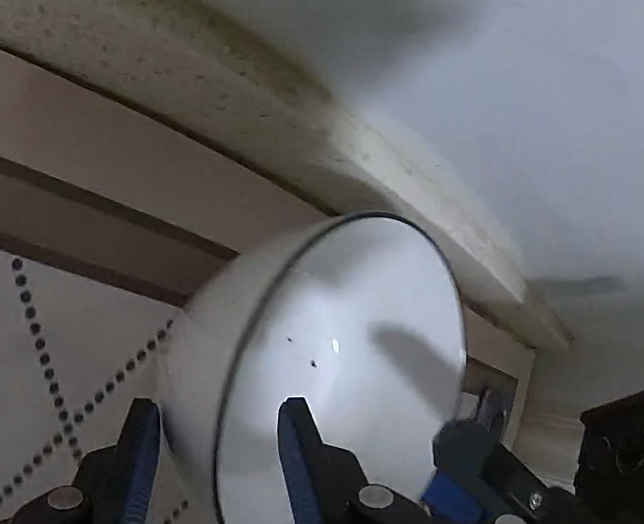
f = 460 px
Camera distance of the white bowl at column 332, row 381?
a) 18 centimetres
b) 8 centimetres
Answer: a
What's the depth of pixel column 161, row 67 in this frame?
a) 2 centimetres
b) 3 centimetres
c) 6 centimetres
d) 13 centimetres
Answer: d
What is the distance between pixel column 480, row 2 and the white bowl at column 332, row 381, measured point to point?
a) 5 centimetres
b) 3 centimetres
c) 8 centimetres
d) 14 centimetres
Answer: d
Which is the far one, pixel column 496, row 483 or pixel column 161, row 1?
a) pixel column 161, row 1
b) pixel column 496, row 483
Answer: b
How far away from the viewer does pixel column 480, row 2 sit?
a) 3 centimetres
b) 4 centimetres
c) 6 centimetres
d) 10 centimetres
Answer: d
